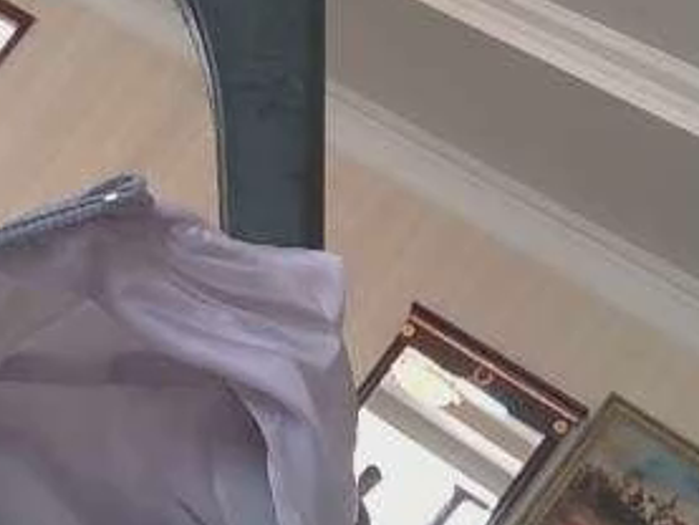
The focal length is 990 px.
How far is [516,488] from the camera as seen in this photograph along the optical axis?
11.690ft

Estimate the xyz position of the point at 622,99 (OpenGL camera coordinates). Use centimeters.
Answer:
(77.1, 45.8, -300.1)

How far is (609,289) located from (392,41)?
4.009 feet

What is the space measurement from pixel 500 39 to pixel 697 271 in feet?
3.89

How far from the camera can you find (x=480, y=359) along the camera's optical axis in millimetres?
3723

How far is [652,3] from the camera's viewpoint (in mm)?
2770

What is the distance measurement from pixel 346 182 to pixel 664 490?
1.71 metres

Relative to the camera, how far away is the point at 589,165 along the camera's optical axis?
348.9 cm

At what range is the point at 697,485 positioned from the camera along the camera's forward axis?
350.8 cm

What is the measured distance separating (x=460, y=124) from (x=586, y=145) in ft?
1.98

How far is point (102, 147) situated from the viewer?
4443mm

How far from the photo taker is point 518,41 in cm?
310.0

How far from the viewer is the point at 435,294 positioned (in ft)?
12.90

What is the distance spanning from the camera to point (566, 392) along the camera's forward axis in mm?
3709

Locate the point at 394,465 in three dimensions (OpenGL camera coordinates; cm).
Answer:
(16.4, -75.6, -365.0)

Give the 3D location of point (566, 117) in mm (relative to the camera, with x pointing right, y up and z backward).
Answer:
(677, 451, -3291)

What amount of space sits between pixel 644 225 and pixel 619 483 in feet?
2.98
